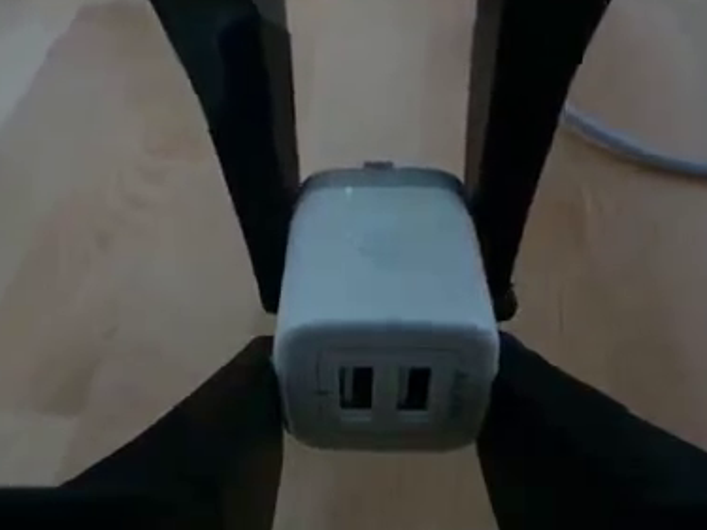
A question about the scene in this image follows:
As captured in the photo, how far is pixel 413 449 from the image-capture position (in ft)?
0.292

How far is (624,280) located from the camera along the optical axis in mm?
158

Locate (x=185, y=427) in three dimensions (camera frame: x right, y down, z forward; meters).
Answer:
(-0.019, 0.018, 0.069)

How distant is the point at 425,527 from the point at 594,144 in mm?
122

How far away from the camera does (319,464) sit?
140mm

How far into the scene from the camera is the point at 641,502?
58 millimetres

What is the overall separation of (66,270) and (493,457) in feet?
0.482

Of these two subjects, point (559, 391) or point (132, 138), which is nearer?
point (559, 391)

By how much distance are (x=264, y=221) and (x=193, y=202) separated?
100 millimetres

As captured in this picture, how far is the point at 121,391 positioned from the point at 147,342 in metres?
0.015

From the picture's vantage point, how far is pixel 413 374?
80 millimetres

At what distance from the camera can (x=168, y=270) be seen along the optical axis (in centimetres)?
17.9

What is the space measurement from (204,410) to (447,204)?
1.90 inches

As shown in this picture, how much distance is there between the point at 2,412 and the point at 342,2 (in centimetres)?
19.8

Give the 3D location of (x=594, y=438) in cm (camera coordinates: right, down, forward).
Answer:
(2.6, 1.9, 6.9)

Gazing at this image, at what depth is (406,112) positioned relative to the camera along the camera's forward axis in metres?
0.207

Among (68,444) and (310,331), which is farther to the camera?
(68,444)

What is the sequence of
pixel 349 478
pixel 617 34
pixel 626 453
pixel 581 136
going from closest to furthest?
1. pixel 626 453
2. pixel 349 478
3. pixel 581 136
4. pixel 617 34

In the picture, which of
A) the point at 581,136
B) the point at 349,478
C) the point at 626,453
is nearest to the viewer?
the point at 626,453

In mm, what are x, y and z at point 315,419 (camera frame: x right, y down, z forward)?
(-5, 21, 84)

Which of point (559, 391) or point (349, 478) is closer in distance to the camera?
point (559, 391)

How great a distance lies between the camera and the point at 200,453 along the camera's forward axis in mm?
62

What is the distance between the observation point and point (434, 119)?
203 mm
